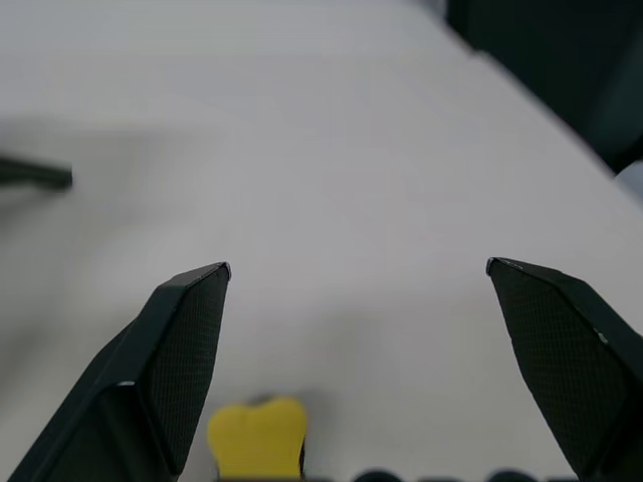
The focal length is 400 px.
Input: Tell me the distance from the camera to pixel (607,371).
(a) 10.2 cm (b) 26.8 cm (c) 6.3 cm (d) 16.5 cm
Output: (c)
Input: How big is the depth gap between pixel (344,394) and pixel (587,331)?
(a) 13.8 cm (b) 8.2 cm
Output: (b)
Input: For this image, is pixel (576,440) less than 14 cm away from the camera?
(a) No (b) Yes
Output: (b)
